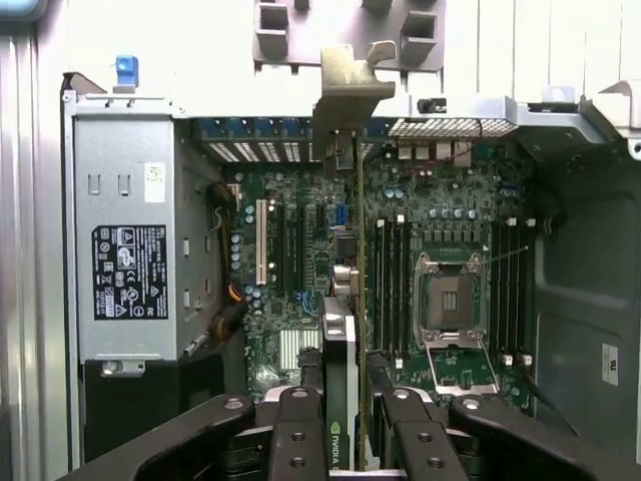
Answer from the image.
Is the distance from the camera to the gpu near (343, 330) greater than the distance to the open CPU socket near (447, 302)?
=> no
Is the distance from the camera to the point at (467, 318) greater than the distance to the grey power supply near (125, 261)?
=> yes
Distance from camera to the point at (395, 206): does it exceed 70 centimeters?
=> no
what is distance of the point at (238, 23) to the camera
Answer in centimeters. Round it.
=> 43 centimeters
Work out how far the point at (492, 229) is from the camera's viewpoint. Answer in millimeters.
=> 417 millimeters
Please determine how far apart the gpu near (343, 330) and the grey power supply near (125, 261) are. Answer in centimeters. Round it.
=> 19 centimeters
